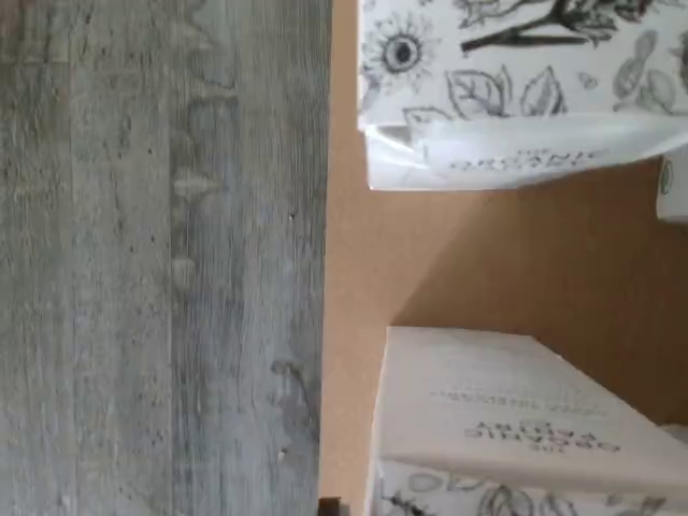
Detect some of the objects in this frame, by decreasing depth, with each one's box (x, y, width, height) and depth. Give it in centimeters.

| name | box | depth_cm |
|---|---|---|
| brown cardboard sheet | [320, 0, 368, 516] | 28.8 |
| white printed box | [366, 328, 322, 188] | 13.9 |
| white printed box | [358, 0, 330, 189] | 10.6 |

